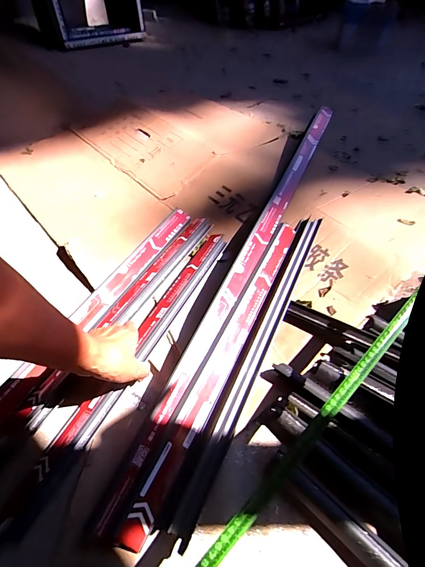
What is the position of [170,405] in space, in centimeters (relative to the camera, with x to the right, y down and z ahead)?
(-6.3, 18.6, 50.1)

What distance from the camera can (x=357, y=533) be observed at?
401mm

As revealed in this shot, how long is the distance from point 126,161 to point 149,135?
0.395 ft

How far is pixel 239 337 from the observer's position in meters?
0.58

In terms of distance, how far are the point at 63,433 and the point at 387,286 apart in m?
0.62

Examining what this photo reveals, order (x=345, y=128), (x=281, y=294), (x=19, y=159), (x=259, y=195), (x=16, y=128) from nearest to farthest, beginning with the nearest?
1. (x=281, y=294)
2. (x=259, y=195)
3. (x=19, y=159)
4. (x=345, y=128)
5. (x=16, y=128)

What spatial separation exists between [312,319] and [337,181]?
1.527 feet

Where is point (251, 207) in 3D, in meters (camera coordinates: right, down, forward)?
(0.096, -0.185, 0.805)

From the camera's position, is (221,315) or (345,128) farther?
(345,128)

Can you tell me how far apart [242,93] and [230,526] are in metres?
1.57

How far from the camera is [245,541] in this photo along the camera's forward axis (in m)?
0.42

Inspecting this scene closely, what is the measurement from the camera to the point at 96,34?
1.83 m

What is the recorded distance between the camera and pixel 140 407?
0.54 m

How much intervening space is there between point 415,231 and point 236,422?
58.0cm

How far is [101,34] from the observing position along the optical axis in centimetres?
183.3

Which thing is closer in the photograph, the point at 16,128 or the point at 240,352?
the point at 240,352

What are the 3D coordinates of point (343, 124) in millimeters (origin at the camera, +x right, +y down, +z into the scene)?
(480, -581, 1204)

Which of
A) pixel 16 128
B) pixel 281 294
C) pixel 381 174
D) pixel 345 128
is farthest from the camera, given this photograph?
pixel 16 128

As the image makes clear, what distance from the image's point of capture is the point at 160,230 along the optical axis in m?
0.78

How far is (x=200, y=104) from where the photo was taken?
1.26m

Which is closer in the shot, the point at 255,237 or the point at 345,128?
the point at 255,237

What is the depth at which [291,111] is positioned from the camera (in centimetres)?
127.0

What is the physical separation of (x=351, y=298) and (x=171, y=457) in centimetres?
43.1
